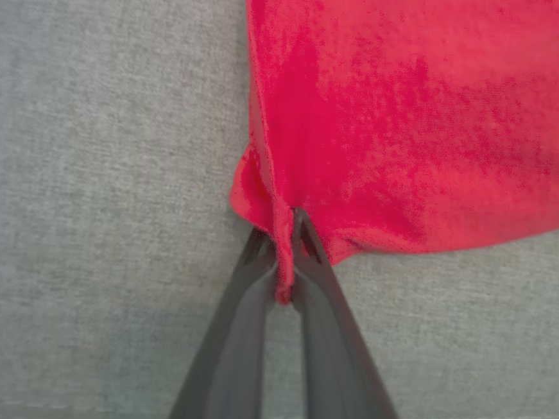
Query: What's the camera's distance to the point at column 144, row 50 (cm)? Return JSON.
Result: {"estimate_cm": 9.4}
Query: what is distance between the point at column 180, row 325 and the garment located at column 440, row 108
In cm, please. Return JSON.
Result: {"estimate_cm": 11.0}
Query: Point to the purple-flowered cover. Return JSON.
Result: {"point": null}
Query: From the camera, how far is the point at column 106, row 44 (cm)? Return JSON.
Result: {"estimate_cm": 9.2}
